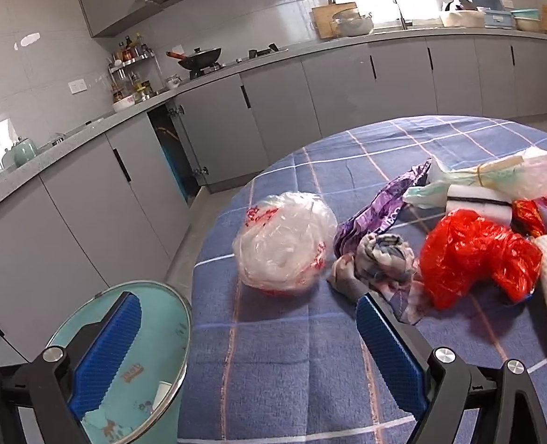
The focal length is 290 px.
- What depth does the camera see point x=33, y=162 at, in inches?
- 22.2 in
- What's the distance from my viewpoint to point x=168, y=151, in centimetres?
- 174.4 cm
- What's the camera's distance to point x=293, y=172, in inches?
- 16.6 in
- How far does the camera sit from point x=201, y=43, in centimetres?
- 190.7 cm
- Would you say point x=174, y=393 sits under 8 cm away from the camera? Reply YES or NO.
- NO
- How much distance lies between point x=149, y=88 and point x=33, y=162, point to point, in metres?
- 1.768 m
